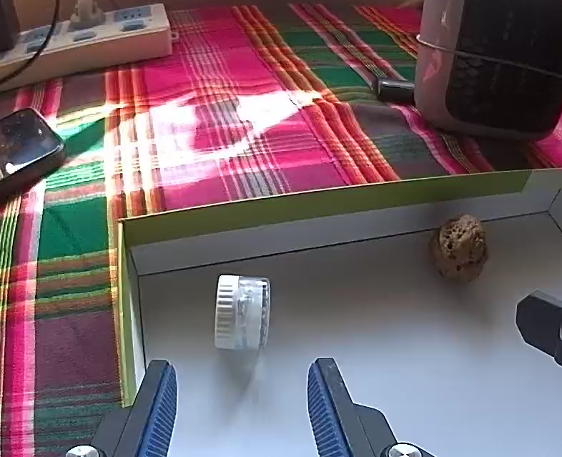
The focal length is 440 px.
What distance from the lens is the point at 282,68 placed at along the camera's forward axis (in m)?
0.33

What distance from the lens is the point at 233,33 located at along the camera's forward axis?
375mm

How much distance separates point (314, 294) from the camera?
0.18 metres

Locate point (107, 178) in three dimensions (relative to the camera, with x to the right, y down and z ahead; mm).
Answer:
(-94, -28, 226)

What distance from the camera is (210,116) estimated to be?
0.886 feet

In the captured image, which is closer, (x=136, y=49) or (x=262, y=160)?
(x=262, y=160)

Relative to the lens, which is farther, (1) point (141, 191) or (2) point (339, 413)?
(1) point (141, 191)

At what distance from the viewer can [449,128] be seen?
0.27m

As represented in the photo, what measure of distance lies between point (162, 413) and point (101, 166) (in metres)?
0.17

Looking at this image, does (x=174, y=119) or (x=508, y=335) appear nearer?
(x=508, y=335)

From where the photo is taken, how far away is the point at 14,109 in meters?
0.28

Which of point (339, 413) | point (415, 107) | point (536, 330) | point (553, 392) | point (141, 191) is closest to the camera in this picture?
point (339, 413)

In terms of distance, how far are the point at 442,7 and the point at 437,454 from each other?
230mm

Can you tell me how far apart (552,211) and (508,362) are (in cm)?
11.3

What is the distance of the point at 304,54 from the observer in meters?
0.35

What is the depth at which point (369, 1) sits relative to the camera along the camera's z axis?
0.48 meters

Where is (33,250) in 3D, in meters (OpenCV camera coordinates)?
(-0.118, 0.009, 0.188)

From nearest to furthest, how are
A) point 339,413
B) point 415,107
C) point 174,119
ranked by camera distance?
point 339,413 < point 174,119 < point 415,107

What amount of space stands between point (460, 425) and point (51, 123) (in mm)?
292

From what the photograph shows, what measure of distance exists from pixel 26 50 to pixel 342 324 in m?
0.32

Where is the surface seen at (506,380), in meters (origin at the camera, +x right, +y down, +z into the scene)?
(0.097, 0.062, 0.162)

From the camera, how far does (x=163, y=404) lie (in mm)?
99

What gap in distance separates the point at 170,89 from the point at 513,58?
229 millimetres
